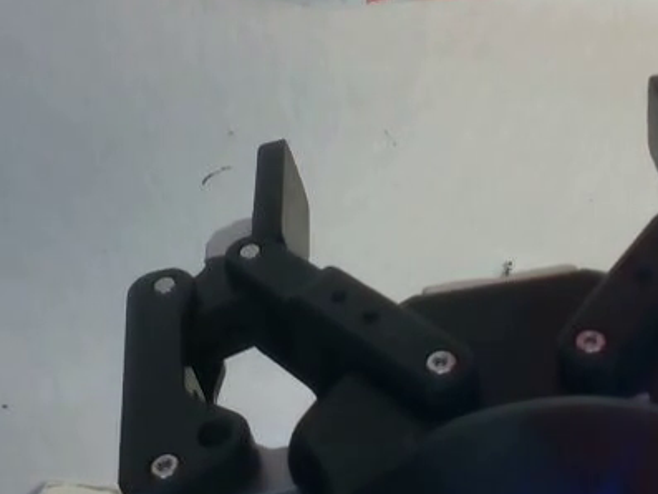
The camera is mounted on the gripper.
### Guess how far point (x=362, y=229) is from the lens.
It's about 473 mm away.

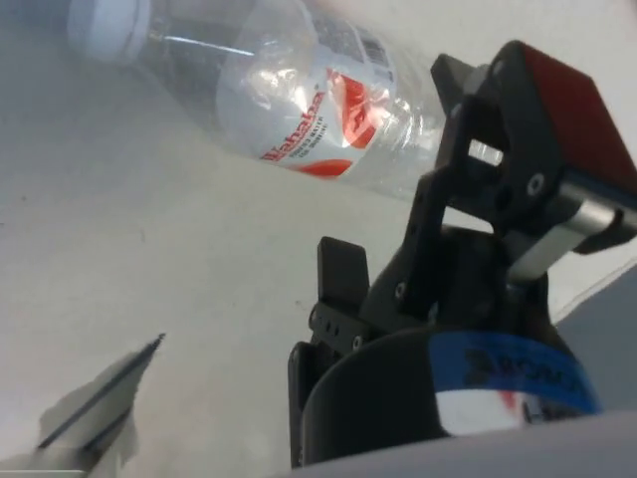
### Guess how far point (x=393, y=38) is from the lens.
It's about 307 mm away.

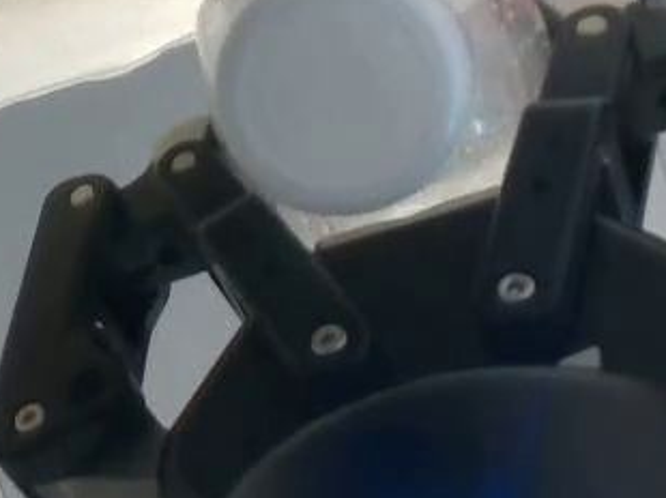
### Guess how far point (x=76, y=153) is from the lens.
It's about 1213 mm away.

